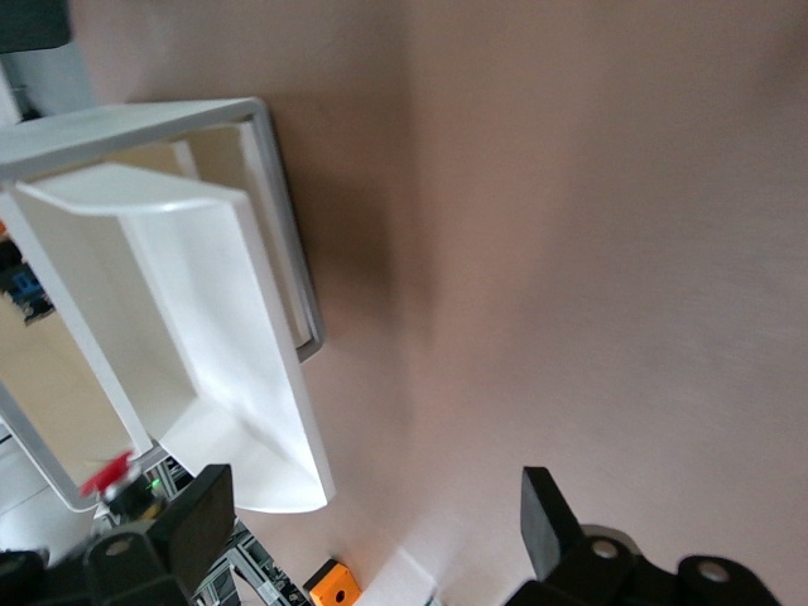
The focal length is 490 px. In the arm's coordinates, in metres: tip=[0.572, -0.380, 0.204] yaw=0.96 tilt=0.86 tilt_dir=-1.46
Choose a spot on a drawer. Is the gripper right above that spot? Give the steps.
Drawer: at (202, 328)
Going straight down, the gripper lands at: (615, 258)
Gap right in the picture ≈ -0.274 m
Gap up in the picture ≈ -0.103 m
Picture right, in the arm's axes = (cos(yaw), sin(yaw)) = (cos(0.96), sin(0.96)) = (0.574, 0.819)
Picture up, in the arm's axes = (-sin(yaw), cos(yaw)) = (-0.819, 0.574)
Move = gap right × picture right + gap up × picture up = -0.274 × (0.574, 0.819) + (-0.103) × (-0.819, 0.574) = (-0.073, -0.284) m
Target = tip + move = (0.572, -0.380) + (-0.073, -0.284) = (0.499, -0.664) m
Distance to move = √((-0.073)² + (-0.284)²) = 0.293 m
Lined up (within 0.02 m)? 0.293 ≥ 0.02, so no
